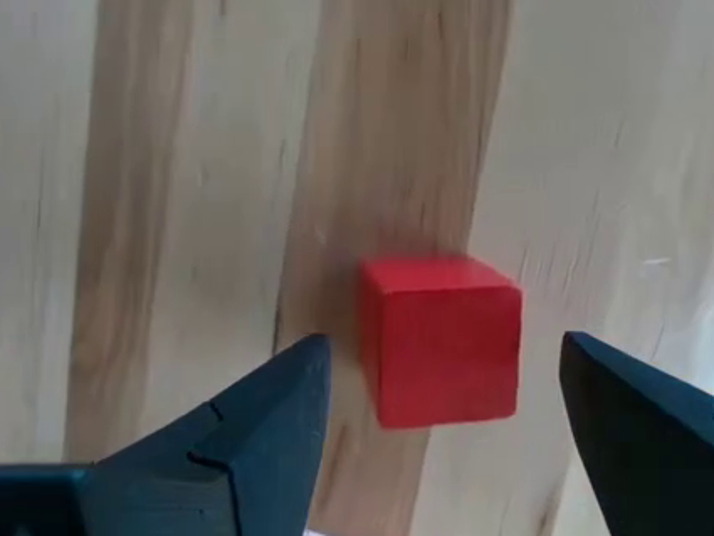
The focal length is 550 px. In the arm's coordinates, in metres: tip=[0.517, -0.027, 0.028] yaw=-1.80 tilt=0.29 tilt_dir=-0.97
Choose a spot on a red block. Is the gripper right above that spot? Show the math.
Red block: pixel (441, 303)
Where the gripper would land: (453, 353)
Error right in the picture: about -0.002 m
Error up in the picture: about 0.011 m
Picture right, in the arm's axes = (cos(yaw), sin(yaw)) = (cos(-1.80), sin(-1.80)) = (-0.227, -0.974)
Picture up, in the arm's axes = (-sin(yaw), cos(yaw)) = (0.974, -0.227)
Move = error right * picture right + error up * picture up = -0.002 * (-0.227, -0.974) + 0.011 * (0.974, -0.227) = (0.011, -0.001) m
New position = tip + move = (0.517, -0.027) + (0.011, -0.001) = (0.528, -0.028) m
Distance to move = sqrt(0.011^2 + (-0.001)^2) = 0.011 m
Lined up (within 0.02 m)? 0.011 < 0.02, so yes
